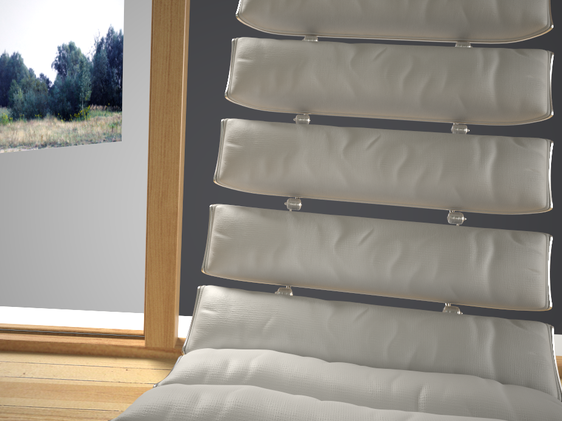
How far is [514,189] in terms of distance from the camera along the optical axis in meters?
0.87

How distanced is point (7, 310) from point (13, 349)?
1.01ft

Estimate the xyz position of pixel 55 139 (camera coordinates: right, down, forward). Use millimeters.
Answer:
(-9455, -2993, 22318)

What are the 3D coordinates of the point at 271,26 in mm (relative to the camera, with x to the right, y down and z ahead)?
(-17, -353, 1017)

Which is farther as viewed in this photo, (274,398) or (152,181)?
(152,181)

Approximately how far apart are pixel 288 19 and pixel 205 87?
1.40ft

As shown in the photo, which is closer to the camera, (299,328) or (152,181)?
(299,328)

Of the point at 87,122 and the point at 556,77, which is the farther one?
the point at 87,122

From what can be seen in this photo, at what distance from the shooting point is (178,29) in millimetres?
1311

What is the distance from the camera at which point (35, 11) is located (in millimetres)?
20187

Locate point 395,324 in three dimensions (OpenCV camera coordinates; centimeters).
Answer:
(17, 17, 82)

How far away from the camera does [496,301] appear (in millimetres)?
863

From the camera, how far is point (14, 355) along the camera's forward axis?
4.72 feet

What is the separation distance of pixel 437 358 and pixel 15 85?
2190 centimetres

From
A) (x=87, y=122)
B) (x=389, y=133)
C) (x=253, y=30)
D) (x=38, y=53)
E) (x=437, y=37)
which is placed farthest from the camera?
(x=87, y=122)

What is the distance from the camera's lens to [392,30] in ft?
3.24

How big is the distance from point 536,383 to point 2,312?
5.10 feet

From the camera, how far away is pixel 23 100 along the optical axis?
66.1 ft

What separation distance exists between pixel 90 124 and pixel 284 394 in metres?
26.0

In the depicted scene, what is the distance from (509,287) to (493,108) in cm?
30

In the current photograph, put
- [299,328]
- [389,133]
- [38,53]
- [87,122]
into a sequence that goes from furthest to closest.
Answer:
1. [87,122]
2. [38,53]
3. [389,133]
4. [299,328]

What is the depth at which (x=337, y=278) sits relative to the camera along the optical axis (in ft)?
2.90

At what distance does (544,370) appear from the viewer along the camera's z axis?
0.79m
